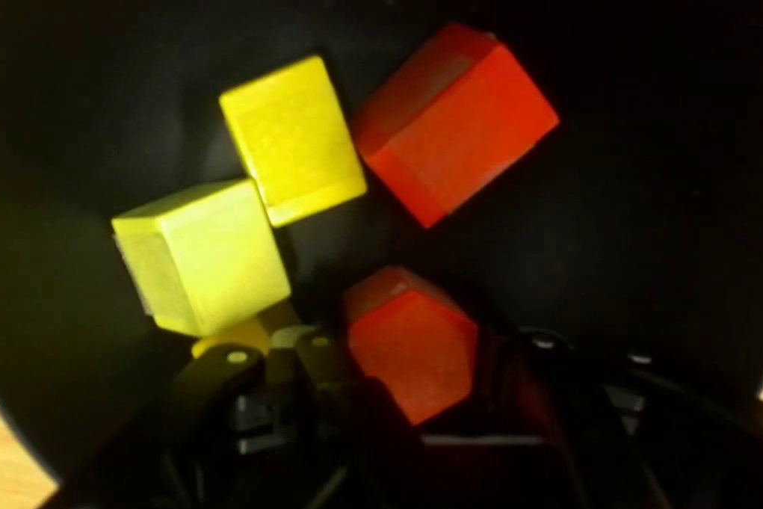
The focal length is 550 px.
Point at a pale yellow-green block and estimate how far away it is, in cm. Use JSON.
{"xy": [196, 241], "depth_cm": 14.2}
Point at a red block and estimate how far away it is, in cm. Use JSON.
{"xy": [459, 114], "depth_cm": 13.5}
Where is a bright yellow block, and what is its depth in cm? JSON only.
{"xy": [283, 110], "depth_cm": 14.6}
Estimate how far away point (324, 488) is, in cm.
8.7
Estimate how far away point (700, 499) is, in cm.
10.6
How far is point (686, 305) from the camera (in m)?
0.147
